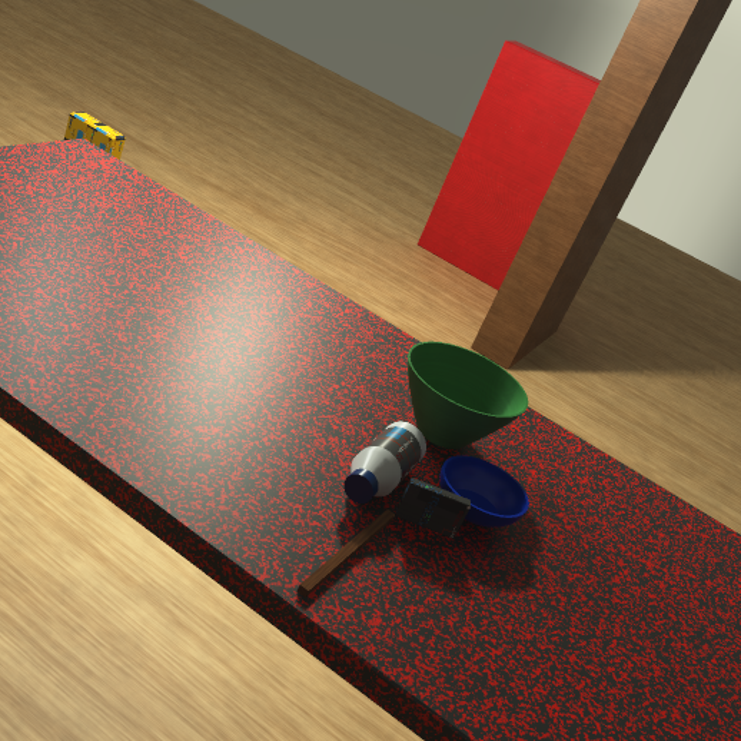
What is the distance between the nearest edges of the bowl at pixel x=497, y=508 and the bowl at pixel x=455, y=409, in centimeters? 3.2 cm.
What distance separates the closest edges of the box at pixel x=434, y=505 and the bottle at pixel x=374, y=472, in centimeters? 1.0 cm.
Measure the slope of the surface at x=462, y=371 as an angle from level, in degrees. 63°.
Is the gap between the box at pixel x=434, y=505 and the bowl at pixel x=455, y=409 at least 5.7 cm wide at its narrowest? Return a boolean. True
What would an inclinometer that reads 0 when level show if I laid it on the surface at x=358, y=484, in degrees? 89°.
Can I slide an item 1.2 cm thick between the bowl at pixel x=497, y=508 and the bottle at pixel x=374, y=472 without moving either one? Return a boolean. True
